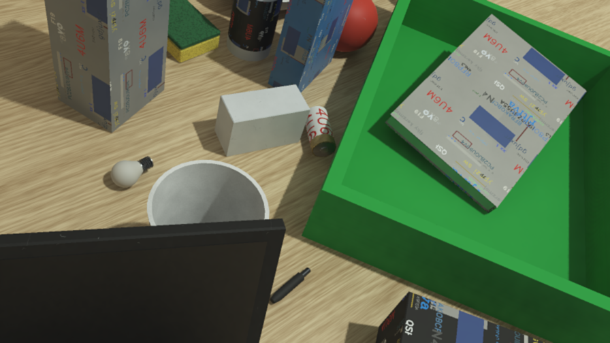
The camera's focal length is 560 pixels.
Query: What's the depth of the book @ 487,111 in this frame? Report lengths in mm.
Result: 631 mm
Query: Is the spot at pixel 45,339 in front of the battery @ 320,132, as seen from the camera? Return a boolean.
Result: true
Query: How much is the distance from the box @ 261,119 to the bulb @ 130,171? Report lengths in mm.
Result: 130 mm
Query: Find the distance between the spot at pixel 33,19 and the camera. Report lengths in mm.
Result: 617 mm
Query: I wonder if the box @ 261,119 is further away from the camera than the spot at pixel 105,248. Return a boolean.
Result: true
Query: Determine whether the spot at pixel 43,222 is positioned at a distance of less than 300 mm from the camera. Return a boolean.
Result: false
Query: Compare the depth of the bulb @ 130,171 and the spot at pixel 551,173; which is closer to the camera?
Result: the bulb @ 130,171
